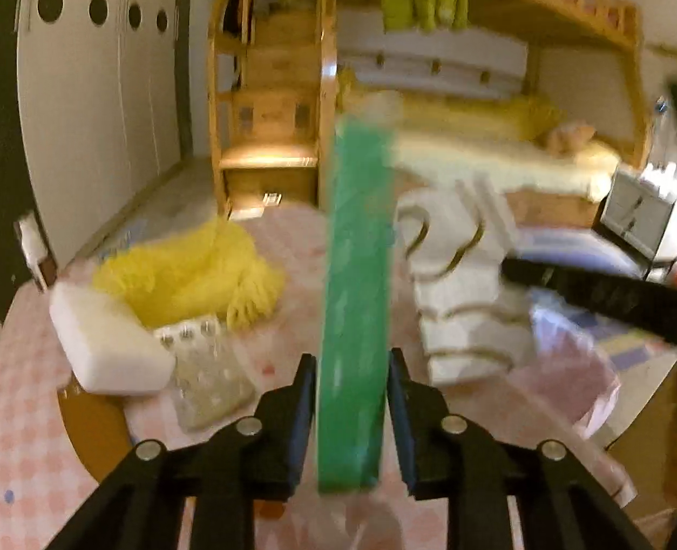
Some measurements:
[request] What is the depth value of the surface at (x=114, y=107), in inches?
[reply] 48.3 in
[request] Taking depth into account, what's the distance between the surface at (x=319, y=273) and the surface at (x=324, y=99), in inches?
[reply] 40.5 in
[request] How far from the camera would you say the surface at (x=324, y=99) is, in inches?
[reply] 44.0 in
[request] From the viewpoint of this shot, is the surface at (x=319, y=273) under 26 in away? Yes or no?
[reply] yes
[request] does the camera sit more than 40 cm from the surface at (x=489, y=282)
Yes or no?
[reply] no
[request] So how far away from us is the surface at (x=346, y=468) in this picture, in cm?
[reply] 9.6 cm
